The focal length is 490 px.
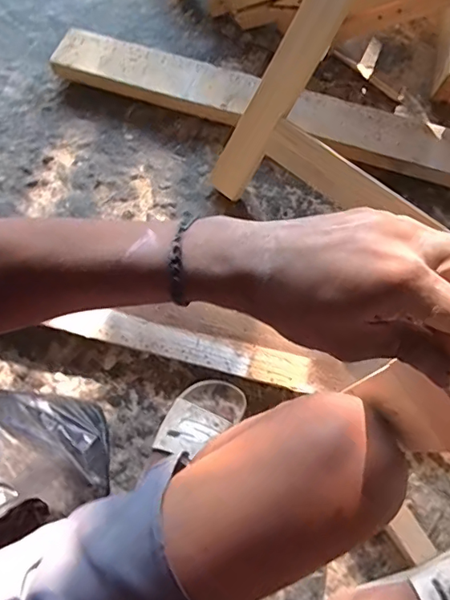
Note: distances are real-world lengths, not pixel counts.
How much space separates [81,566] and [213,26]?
101.6 cm

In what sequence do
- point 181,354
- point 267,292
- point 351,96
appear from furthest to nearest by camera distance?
1. point 351,96
2. point 181,354
3. point 267,292

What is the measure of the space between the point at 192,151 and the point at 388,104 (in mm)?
409

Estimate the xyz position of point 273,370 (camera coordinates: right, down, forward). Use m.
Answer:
(0.075, 0.110, 0.780)

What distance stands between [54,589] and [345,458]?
0.865 ft

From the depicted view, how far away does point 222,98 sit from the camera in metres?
0.930

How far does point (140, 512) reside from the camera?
401 mm

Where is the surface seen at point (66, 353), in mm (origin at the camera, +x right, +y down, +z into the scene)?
(-270, 89, 844)

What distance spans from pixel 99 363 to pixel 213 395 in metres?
0.213

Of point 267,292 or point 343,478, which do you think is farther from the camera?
point 343,478

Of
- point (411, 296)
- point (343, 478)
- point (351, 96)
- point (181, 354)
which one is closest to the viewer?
point (411, 296)

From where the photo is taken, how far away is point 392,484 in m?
0.370

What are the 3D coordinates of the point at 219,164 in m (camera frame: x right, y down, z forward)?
(-0.010, -0.245, 0.880)

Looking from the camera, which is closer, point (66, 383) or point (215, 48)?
point (66, 383)

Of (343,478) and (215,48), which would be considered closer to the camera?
(343,478)

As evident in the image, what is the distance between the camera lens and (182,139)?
3.131 feet

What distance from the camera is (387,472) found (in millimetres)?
367

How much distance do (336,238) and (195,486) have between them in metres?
0.241

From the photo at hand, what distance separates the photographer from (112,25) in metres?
1.045

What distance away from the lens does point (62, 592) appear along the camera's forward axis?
0.407 m

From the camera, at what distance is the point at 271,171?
939 mm

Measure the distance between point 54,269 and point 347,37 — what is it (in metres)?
1.005

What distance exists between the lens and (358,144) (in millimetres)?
880
